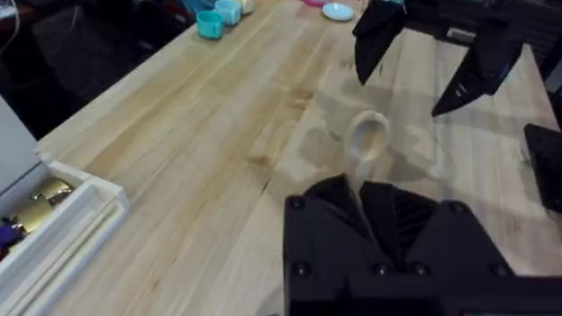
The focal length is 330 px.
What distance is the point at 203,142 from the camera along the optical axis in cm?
48.8

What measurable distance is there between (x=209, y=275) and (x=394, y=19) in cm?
36.8

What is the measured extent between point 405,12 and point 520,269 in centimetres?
34.2

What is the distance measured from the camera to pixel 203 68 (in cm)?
62.0

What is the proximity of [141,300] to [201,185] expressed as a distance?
0.509 feet

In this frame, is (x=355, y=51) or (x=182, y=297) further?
(x=355, y=51)

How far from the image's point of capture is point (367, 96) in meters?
0.617

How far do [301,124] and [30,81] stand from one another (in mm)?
1026

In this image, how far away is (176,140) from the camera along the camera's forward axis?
0.485m

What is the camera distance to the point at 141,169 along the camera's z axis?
1.445 feet

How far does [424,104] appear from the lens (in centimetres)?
61.9

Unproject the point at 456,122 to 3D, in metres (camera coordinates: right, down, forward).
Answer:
(0.315, -0.063, 0.593)

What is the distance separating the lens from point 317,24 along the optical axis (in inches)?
31.55

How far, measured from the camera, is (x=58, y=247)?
33.9cm

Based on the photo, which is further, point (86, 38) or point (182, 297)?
point (86, 38)

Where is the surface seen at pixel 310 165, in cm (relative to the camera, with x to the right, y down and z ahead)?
(4.3, 1.1, 48.1)

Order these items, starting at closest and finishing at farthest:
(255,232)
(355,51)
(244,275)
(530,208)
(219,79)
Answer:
(244,275) < (255,232) < (355,51) < (530,208) < (219,79)

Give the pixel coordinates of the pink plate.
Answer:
(310,0)
